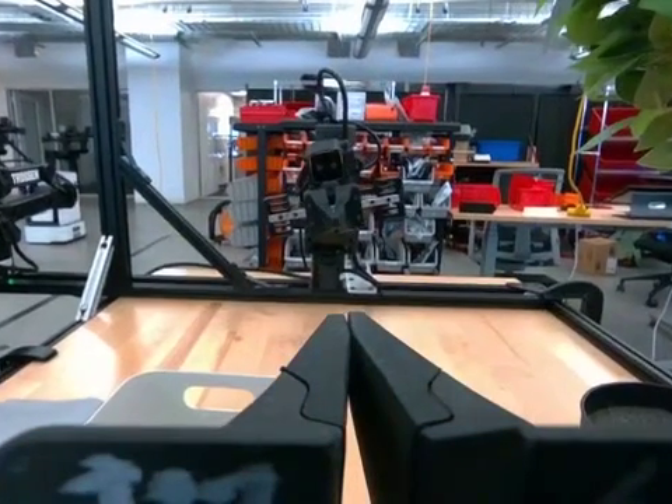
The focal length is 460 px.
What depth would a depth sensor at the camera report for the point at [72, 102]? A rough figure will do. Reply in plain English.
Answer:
Looks like 4.1 meters.
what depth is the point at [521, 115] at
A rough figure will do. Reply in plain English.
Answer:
It's about 3.7 meters away.
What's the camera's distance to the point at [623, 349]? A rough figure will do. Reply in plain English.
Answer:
The camera is 0.6 meters from the point at [623, 349].
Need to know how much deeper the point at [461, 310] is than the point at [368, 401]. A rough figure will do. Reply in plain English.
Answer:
It's 0.7 meters deeper.
